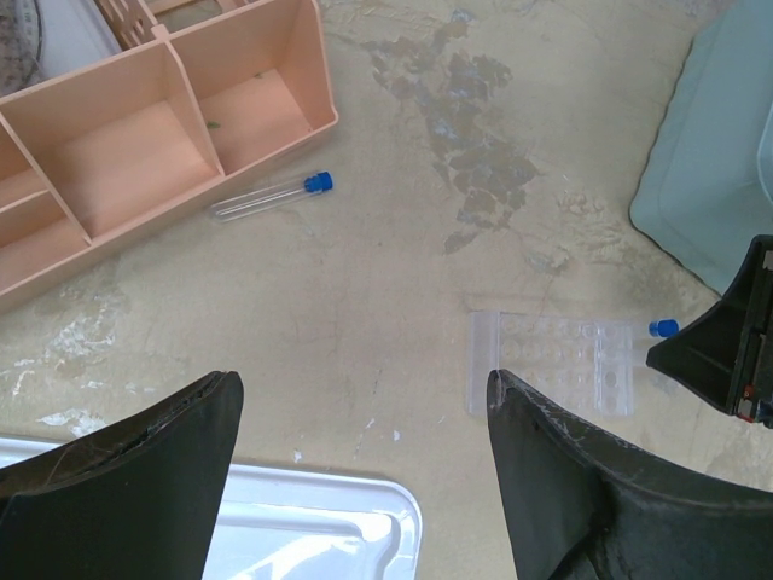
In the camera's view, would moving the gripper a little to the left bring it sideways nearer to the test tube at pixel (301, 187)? Yes.
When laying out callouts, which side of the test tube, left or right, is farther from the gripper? Left.
